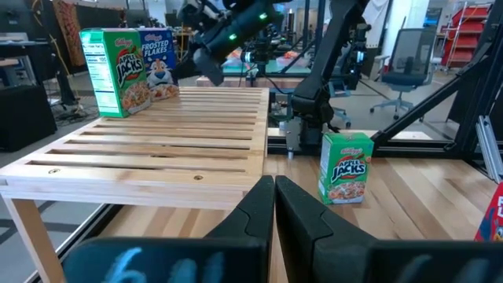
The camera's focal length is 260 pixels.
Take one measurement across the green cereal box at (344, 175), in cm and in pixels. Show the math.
True size ≈ 12.6 cm
Endpoints: (342, 203), (348, 134)
Apparent size = √((348 - 342)² + (203 - 134)²) = 69 px
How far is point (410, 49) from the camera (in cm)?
338.3
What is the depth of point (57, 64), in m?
3.446
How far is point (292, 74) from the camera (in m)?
1.716
